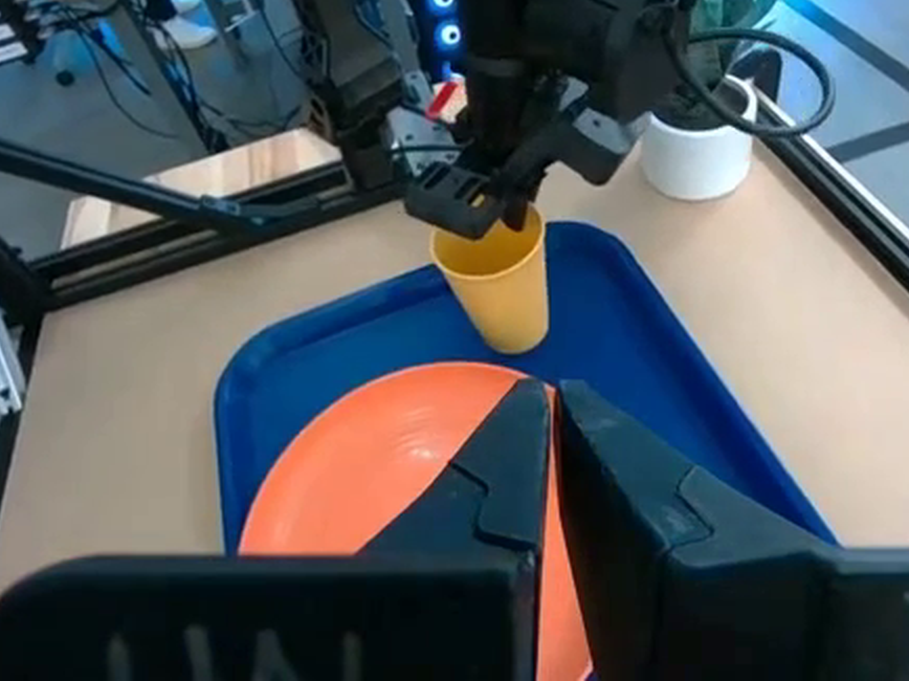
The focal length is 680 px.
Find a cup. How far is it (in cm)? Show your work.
Pixel: (493, 269)
Edge pixels: (456, 296), (546, 274)
Size in the image = √((546 − 456)² + (296 − 274)²) = 93 px
Physical size ≈ 6.5 cm
Distance = focal length × physical size / size in the image = 680 × 6.5 / 93 = 47.5 cm
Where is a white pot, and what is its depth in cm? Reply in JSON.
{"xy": [694, 160], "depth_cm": 59.3}
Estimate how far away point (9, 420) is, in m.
0.601
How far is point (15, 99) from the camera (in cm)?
274.1
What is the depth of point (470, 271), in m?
0.499
